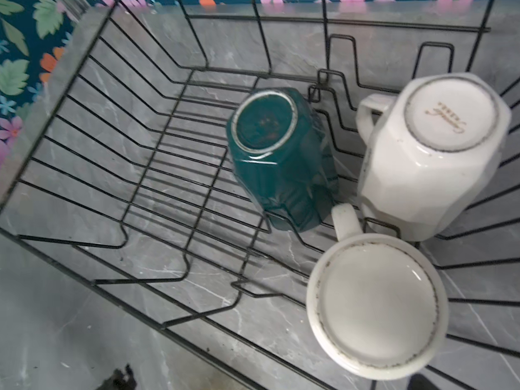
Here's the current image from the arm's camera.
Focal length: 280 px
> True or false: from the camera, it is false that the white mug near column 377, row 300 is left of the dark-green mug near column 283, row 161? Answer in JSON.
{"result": "true"}
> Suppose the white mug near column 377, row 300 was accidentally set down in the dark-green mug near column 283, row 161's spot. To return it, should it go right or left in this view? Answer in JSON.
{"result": "right"}
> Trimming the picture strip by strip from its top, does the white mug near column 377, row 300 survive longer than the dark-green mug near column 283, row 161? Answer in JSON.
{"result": "yes"}
